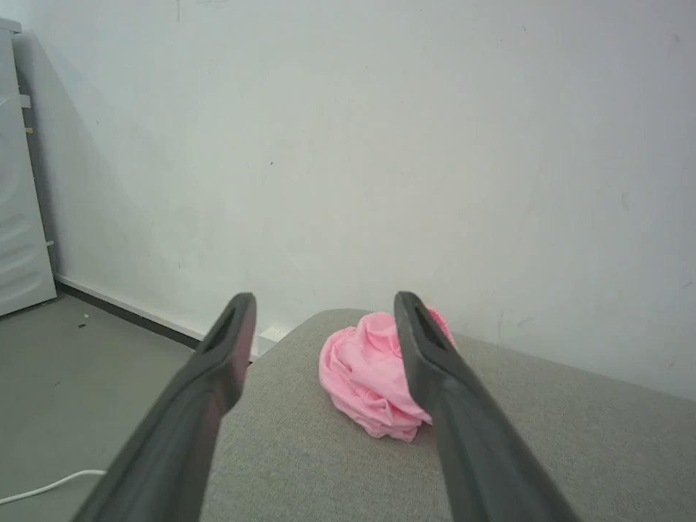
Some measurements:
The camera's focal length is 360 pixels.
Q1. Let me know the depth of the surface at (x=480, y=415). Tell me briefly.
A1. It's 6.4 cm away.

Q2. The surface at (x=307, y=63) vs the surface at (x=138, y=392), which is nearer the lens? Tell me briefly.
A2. Closer: the surface at (x=307, y=63)

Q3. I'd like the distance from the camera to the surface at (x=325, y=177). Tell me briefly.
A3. Estimated at 73.4 cm.

